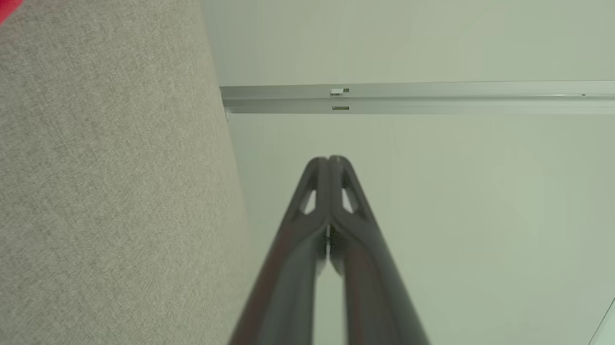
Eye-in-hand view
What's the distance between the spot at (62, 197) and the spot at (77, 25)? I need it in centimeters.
Around 9.3 centimeters.
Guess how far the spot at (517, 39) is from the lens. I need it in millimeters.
Around 567 millimeters.
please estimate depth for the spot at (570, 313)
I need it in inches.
Around 36.2 inches.
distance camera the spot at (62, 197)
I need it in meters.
Around 0.185 meters.
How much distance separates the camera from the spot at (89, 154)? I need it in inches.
Around 8.0 inches.
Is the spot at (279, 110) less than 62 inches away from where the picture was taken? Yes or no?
Yes.
